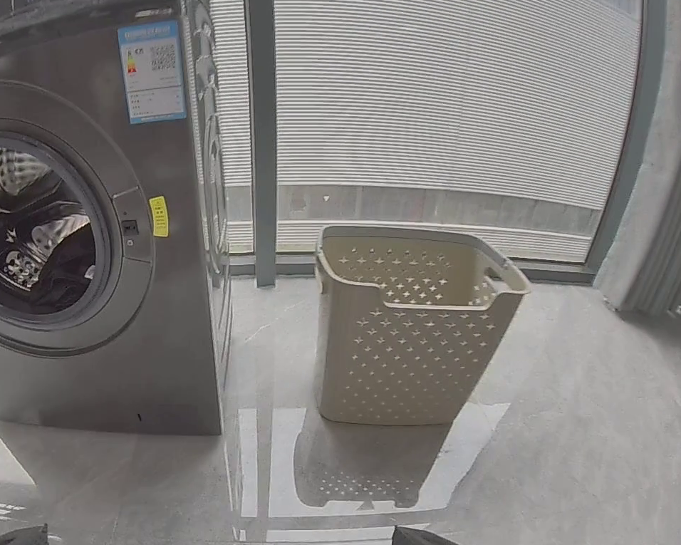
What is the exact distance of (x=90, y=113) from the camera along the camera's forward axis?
35.9 centimetres

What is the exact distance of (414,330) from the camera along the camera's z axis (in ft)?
2.153

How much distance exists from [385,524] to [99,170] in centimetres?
71.9

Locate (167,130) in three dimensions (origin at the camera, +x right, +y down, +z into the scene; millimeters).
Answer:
(-187, -173, 393)

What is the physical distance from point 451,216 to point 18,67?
1.334m

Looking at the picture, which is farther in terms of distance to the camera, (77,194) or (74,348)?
(74,348)

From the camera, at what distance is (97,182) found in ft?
1.329

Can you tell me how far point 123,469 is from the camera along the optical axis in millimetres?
561

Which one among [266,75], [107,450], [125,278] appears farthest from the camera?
[266,75]

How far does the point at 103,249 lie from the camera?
44.2 cm

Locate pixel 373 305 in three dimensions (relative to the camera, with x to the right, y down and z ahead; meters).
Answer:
(0.054, 0.053, 0.620)

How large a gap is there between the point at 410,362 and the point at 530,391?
47.8 cm

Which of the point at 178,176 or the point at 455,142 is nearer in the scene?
the point at 178,176

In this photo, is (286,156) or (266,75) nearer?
(266,75)

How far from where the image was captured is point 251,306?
3.664 feet

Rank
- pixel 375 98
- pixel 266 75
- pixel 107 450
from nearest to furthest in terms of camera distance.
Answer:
pixel 107 450, pixel 266 75, pixel 375 98

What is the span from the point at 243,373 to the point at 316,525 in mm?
414

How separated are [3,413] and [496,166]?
5.435ft

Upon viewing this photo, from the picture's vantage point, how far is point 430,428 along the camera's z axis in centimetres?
79.6

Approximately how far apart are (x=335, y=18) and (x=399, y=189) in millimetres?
567

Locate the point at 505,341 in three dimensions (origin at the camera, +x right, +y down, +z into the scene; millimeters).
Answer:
(507, 190, 1134)

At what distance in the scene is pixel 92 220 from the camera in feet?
1.378

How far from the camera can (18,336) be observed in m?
0.471
